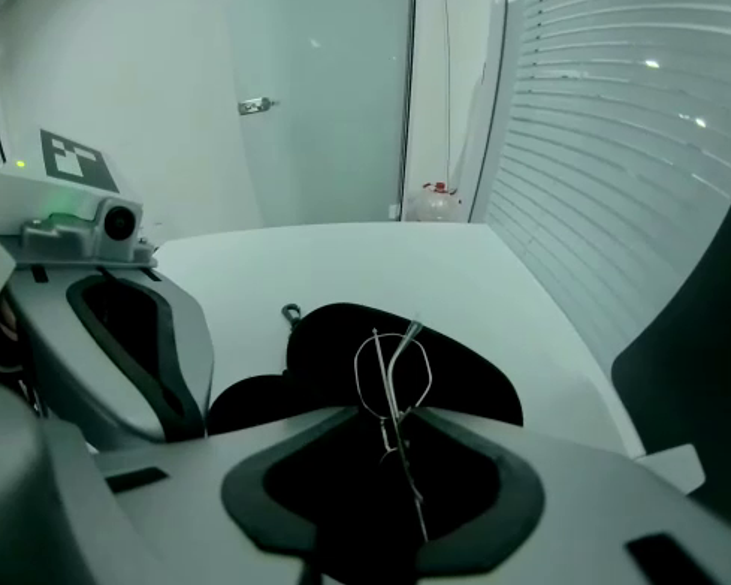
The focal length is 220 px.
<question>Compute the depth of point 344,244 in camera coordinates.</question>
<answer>It's 12 inches away.</answer>
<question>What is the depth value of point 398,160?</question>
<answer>Roughly 41 inches from the viewpoint.</answer>
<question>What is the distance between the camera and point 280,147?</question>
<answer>The depth is 40 inches.</answer>
